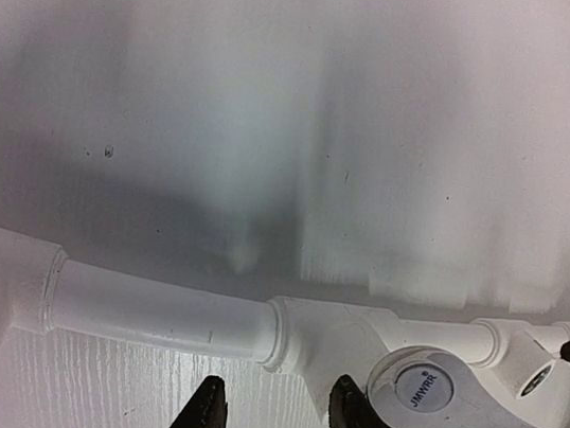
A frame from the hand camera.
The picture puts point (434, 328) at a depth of 6.9 inches.
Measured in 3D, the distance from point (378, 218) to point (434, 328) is 2.6 inches.
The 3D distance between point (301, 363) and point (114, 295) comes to 2.9 inches.
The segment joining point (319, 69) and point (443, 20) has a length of 4.1 inches.
